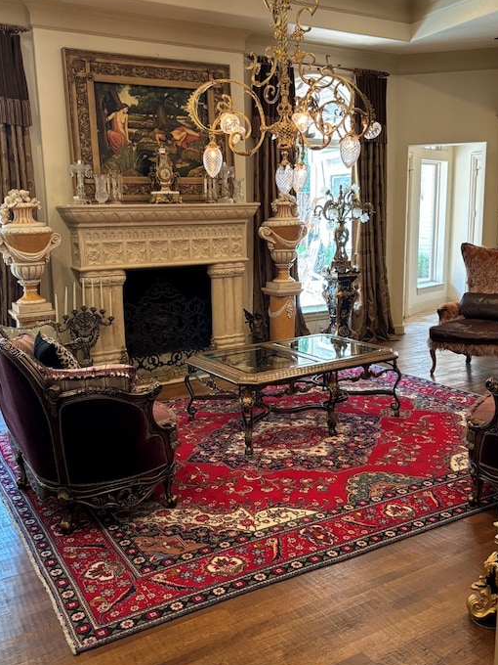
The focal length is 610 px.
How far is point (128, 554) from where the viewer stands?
292cm

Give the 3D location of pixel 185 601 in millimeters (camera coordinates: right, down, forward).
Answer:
(-264, 1113, 2547)

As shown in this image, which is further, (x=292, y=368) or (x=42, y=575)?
(x=292, y=368)

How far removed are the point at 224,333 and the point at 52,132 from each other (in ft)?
8.04

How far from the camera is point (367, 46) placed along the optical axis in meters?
6.65

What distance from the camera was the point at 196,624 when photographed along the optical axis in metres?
2.41

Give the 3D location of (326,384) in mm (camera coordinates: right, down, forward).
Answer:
(574, 385, 4511)

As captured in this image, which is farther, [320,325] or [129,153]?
[320,325]

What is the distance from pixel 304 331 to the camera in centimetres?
697

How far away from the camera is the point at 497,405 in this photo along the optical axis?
10.0ft

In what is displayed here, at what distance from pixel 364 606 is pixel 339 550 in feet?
1.39

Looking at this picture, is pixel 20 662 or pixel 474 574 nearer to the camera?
pixel 20 662

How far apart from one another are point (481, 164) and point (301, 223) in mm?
3347

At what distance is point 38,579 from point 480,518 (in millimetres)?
2172

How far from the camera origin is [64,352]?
342 centimetres

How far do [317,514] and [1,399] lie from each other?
1969 millimetres

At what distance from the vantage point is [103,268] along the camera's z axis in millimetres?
5464

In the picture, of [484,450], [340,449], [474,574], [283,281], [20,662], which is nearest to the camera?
[20,662]

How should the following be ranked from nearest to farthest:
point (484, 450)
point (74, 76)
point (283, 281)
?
point (484, 450)
point (74, 76)
point (283, 281)

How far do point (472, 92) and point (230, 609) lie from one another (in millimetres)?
6771

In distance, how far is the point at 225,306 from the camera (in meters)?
6.23

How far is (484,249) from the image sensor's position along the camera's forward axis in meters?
6.23

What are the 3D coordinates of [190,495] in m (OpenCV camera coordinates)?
(-0.33, 0.92, 3.47)
